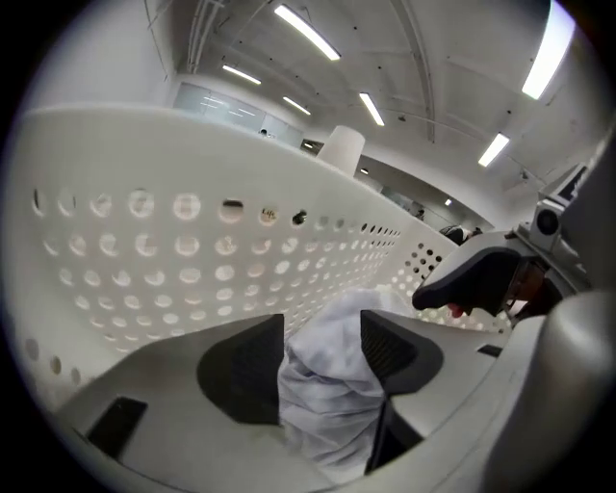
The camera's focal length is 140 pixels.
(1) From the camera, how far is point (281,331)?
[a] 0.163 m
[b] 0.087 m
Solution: b
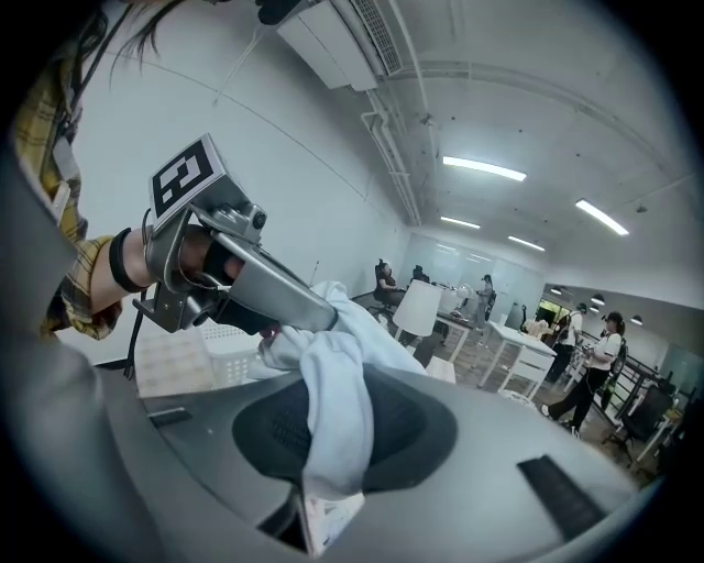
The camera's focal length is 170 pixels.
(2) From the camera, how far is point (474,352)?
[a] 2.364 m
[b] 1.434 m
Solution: a
